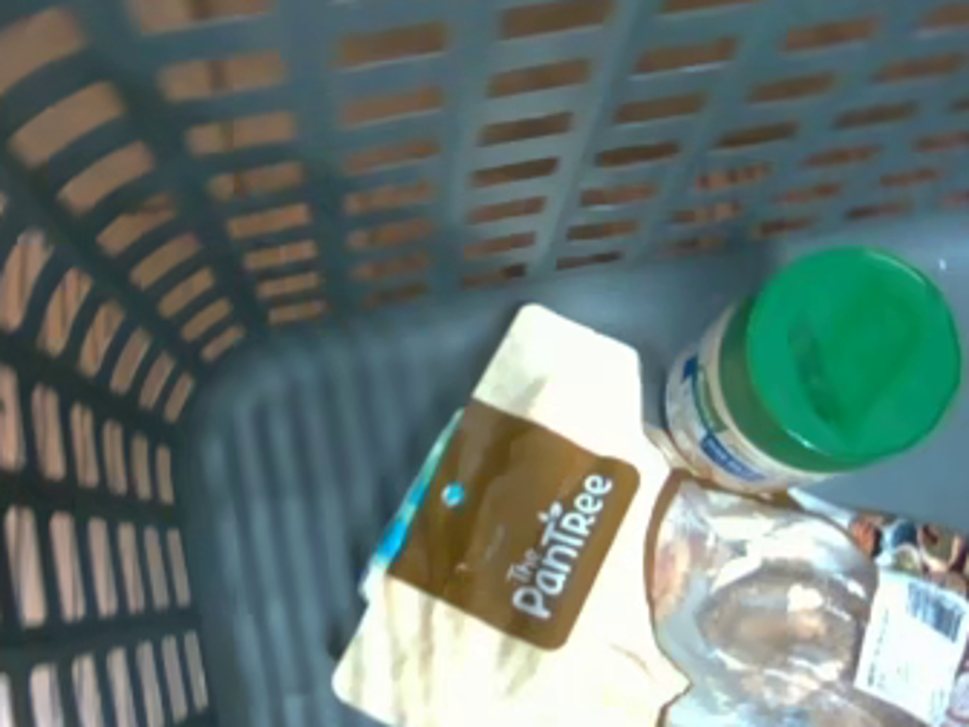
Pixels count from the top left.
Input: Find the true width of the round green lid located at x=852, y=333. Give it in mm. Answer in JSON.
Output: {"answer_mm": 64}
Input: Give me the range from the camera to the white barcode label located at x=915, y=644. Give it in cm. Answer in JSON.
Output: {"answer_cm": 32.4}
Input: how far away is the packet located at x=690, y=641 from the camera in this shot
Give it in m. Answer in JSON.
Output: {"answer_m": 0.321}
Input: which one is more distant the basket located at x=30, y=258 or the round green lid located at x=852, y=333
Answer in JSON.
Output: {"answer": "round green lid"}
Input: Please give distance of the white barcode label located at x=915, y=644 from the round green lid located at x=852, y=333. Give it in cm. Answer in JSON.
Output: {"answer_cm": 11.9}
